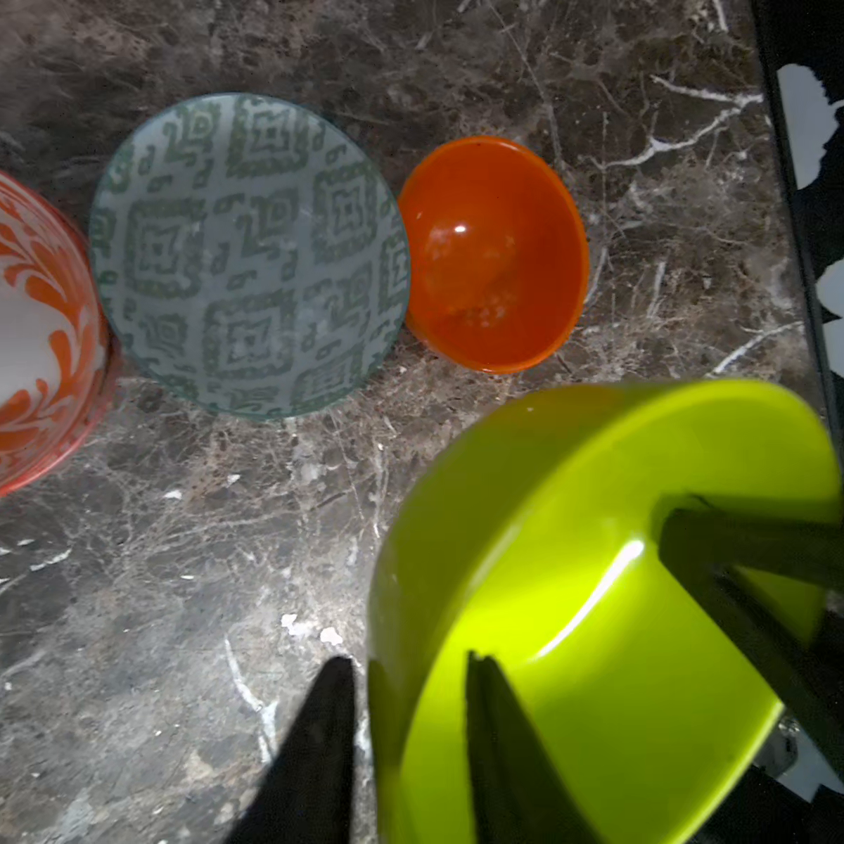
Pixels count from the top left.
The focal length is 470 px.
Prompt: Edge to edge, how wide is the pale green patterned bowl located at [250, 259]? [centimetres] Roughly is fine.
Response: 12 centimetres

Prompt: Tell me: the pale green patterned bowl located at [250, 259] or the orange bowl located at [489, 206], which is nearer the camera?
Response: the pale green patterned bowl

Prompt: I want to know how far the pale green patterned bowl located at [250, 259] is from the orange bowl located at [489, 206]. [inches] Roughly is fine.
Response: 5 inches

